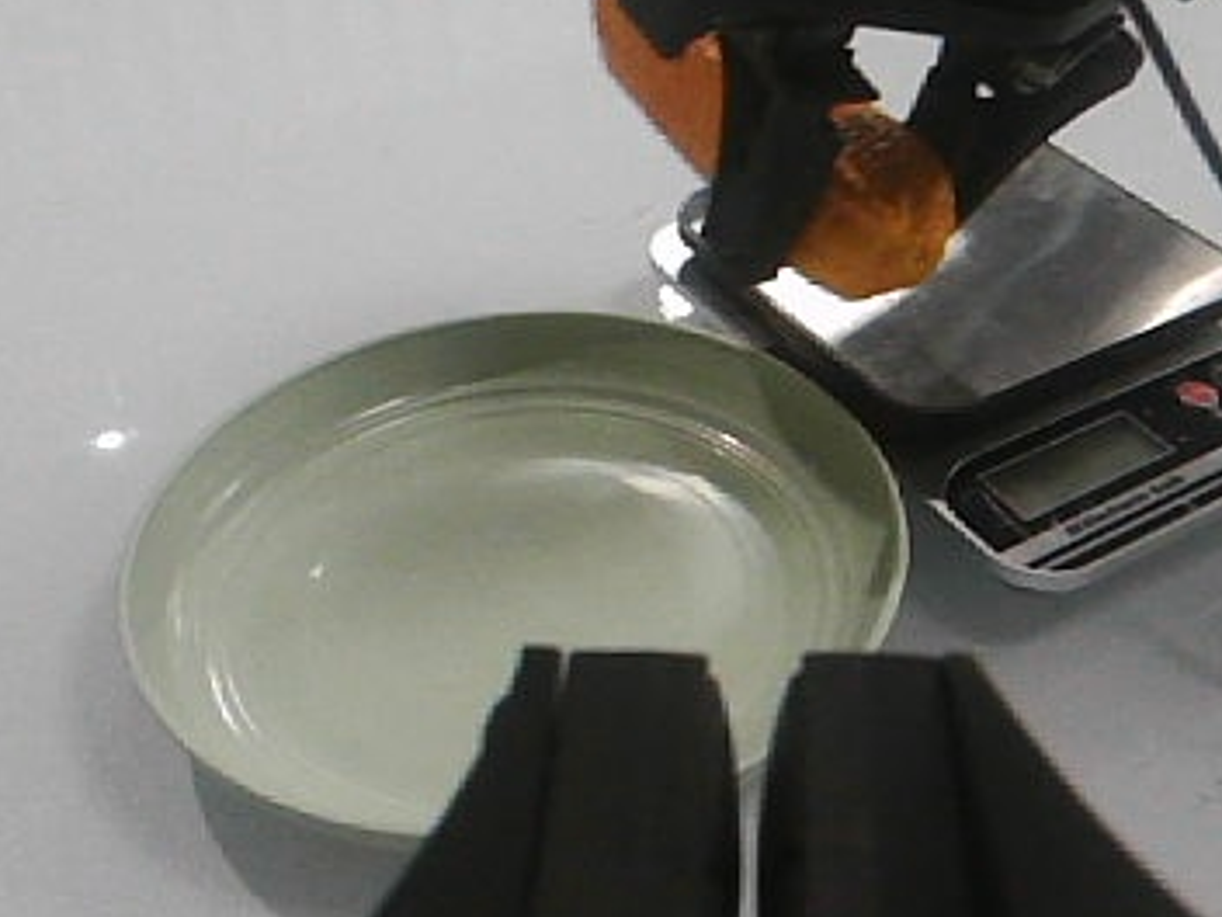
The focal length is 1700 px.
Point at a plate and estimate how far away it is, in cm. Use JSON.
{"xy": [459, 494], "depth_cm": 47.9}
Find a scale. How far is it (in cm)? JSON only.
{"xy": [1077, 390], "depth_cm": 49.1}
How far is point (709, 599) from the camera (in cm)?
44.6
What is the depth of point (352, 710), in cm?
41.3
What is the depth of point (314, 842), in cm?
39.2
